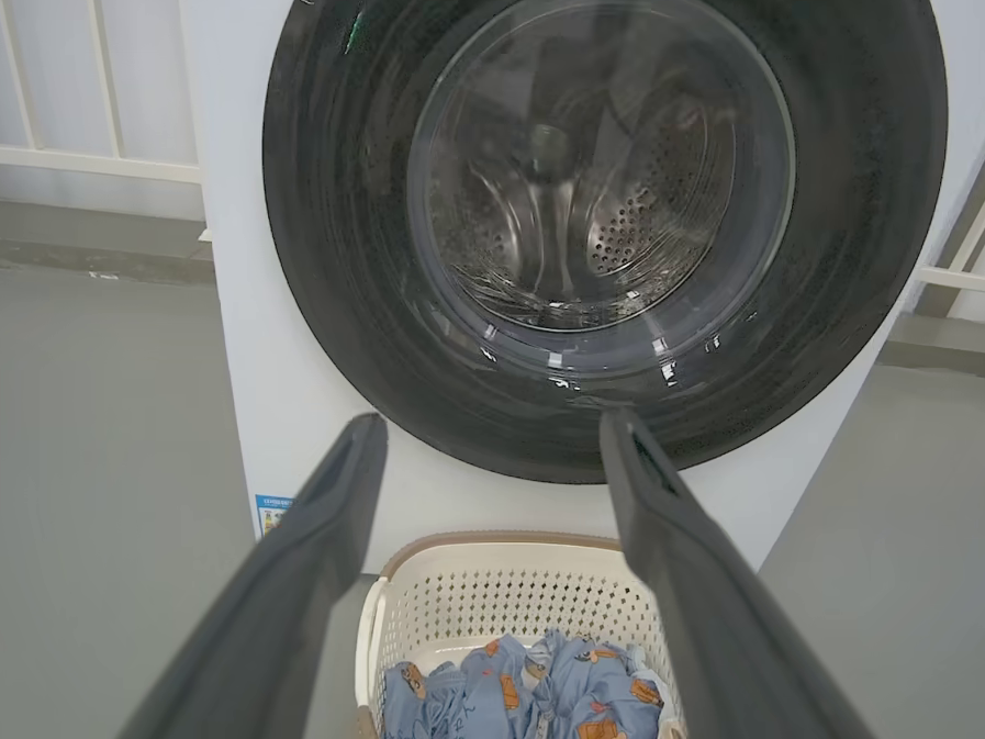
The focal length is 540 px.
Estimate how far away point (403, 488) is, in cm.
53.1
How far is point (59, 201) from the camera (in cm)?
125.7
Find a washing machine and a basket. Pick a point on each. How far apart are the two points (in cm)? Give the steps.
Washing machine: at (591, 166), depth ≈ 44.4 cm
Basket: at (469, 589), depth ≈ 54.6 cm
Offset in the image plane ≈ 40.9 cm
Depth offset = 54.6 - 44.4 = 10.2 cm
Total distance = √(offset in the image plane² + depth offset²) = √(40.9² + 10.2²) = 42.2 cm
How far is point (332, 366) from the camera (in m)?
0.461
